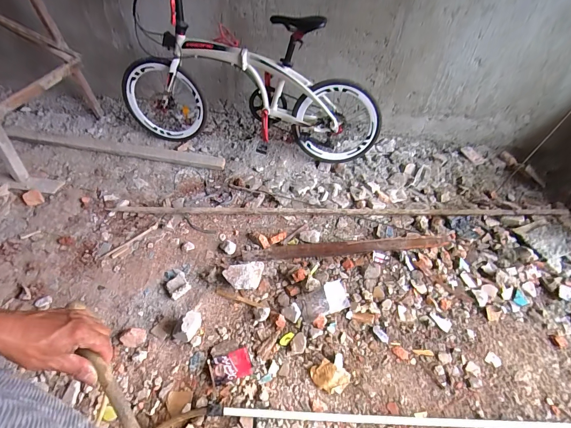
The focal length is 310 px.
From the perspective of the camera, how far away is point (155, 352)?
3.957ft

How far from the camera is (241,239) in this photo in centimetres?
156.4

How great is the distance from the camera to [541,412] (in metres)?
1.079

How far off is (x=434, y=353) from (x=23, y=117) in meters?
2.879

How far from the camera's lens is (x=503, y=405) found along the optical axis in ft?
3.565

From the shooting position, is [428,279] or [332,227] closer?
[428,279]

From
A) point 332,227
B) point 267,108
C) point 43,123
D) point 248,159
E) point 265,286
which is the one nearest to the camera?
point 265,286

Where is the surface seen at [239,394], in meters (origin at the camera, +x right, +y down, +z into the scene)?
(-0.161, 0.633, 1.097)

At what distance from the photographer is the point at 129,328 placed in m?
1.248

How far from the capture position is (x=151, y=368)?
45.77 inches

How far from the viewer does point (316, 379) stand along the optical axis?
1129mm

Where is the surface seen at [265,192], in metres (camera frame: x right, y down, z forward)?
(-0.113, -0.122, 1.751)

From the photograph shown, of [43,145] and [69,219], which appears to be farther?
[43,145]

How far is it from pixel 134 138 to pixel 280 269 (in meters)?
1.400

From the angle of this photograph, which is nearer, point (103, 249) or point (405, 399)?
point (405, 399)

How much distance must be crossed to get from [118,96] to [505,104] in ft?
8.538

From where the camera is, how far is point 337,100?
1.851 metres

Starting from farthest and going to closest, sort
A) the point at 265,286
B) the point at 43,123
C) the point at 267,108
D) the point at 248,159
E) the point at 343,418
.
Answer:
the point at 43,123, the point at 248,159, the point at 267,108, the point at 265,286, the point at 343,418

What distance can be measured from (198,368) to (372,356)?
65.9 centimetres

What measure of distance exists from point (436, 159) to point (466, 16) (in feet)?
2.576

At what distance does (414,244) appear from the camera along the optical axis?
148.7cm

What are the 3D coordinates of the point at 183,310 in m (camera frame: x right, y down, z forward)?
(-0.432, 0.410, 1.330)

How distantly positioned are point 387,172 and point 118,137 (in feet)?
5.808
